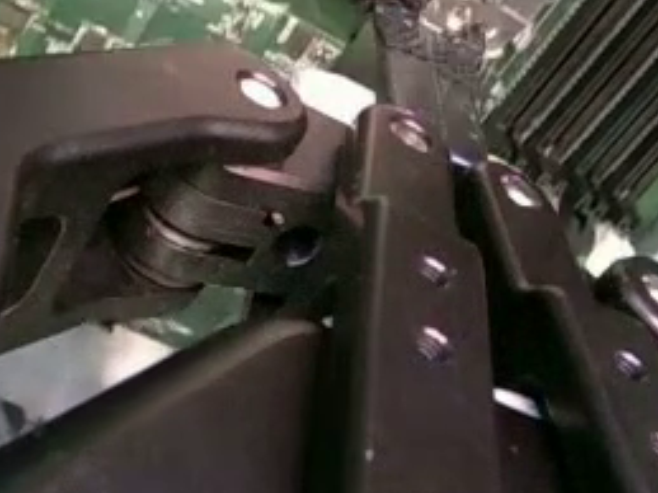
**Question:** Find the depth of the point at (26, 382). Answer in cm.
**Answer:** 27.0

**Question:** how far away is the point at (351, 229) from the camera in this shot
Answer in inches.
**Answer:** 4.0

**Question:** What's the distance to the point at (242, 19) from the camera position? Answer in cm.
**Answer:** 19.3

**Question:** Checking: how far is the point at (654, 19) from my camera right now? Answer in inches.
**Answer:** 7.5

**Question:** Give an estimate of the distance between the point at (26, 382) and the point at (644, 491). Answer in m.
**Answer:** 0.217

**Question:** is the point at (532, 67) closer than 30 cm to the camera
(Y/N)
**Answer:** Y.

